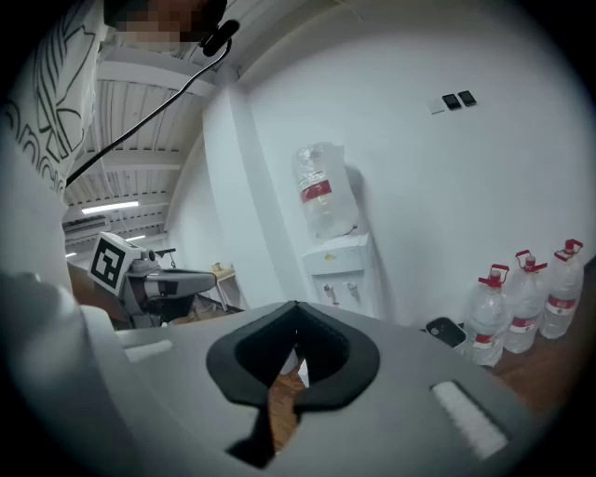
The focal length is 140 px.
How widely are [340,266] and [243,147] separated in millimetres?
999

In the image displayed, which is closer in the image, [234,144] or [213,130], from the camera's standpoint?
[234,144]

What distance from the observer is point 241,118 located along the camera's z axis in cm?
89.8

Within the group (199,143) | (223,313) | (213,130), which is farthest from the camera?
(223,313)

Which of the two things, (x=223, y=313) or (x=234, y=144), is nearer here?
(x=234, y=144)

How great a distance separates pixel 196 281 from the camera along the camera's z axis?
176 millimetres

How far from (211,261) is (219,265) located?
31.6 cm

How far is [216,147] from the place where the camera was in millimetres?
1020

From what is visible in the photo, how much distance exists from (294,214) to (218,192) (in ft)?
2.336

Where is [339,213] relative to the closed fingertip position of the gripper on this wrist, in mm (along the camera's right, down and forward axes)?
(182, -150, 480)

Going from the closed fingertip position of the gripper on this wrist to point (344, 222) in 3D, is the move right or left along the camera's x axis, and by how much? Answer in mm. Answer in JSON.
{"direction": "right", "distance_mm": 207}

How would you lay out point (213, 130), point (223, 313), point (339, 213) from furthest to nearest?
point (223, 313) → point (213, 130) → point (339, 213)

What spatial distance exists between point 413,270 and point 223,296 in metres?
2.531

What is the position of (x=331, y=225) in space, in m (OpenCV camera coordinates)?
(0.149, -0.047, 0.619)

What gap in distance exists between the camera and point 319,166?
553 mm

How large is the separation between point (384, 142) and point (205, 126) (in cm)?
167.0

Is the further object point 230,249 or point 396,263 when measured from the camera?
point 230,249

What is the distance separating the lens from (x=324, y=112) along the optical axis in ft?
2.354

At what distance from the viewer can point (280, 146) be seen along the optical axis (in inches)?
36.78

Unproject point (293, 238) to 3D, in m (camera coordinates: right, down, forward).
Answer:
(-0.037, 0.012, 1.049)

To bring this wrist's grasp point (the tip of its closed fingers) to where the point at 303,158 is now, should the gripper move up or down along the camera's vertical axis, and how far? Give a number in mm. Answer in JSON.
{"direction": "up", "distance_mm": 405}

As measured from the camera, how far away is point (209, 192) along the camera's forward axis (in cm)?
157.7

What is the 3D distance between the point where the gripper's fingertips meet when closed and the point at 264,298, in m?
1.040

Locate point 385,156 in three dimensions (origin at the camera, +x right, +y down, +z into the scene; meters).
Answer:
(0.458, -0.422, 0.620)

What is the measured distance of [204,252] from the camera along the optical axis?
1996 mm

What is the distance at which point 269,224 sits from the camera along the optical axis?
3.068 ft

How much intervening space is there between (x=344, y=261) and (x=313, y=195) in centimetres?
30.5
